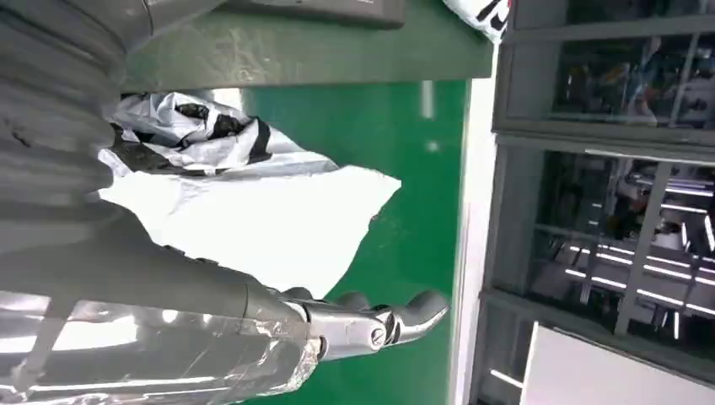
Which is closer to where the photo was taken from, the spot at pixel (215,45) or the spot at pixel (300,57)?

the spot at pixel (215,45)

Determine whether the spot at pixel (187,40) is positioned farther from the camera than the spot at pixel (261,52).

no

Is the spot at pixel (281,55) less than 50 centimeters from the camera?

yes

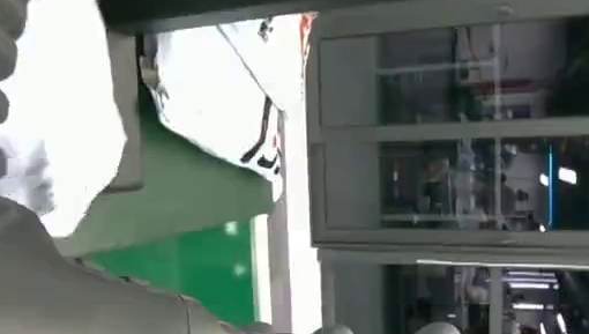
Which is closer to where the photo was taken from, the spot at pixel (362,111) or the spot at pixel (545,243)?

the spot at pixel (545,243)

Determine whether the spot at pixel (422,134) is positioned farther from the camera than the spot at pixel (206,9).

yes

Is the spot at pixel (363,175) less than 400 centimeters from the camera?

yes

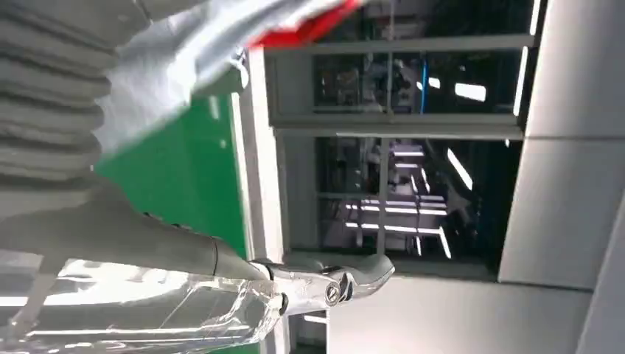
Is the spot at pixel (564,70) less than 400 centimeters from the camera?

yes

